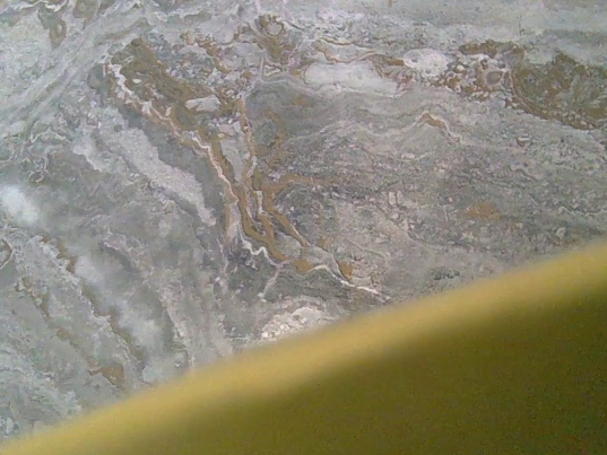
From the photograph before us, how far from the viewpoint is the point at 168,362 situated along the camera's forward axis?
154 mm

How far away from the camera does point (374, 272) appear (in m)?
0.147

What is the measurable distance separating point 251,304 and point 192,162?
0.221 feet

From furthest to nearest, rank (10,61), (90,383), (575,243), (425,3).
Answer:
(10,61)
(425,3)
(90,383)
(575,243)

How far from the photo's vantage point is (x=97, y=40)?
0.229 m

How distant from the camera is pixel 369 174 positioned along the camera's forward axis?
161mm

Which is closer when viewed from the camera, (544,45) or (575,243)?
(575,243)

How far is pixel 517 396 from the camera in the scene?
11.7 centimetres

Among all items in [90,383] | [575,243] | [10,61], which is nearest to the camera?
[575,243]

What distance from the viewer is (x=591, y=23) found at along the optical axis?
159 mm

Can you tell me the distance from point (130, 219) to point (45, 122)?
8.1 cm

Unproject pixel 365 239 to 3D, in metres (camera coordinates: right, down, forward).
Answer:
(0.021, 0.004, 0.152)

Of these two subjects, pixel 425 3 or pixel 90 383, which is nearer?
pixel 90 383

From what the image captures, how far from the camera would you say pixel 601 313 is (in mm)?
121

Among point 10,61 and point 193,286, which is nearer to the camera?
point 193,286

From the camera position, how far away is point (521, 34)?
165 millimetres

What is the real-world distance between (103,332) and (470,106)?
159mm

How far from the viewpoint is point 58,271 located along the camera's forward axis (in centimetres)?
18.2

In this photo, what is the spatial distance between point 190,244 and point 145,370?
48 mm

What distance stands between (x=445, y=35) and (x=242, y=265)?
0.389 feet

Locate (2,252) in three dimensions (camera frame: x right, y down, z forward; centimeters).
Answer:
(-13.2, 1.1, 19.4)

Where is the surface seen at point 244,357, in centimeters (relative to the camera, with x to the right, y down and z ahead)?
(-2.0, 4.4, 14.8)

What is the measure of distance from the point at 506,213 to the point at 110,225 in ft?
0.497
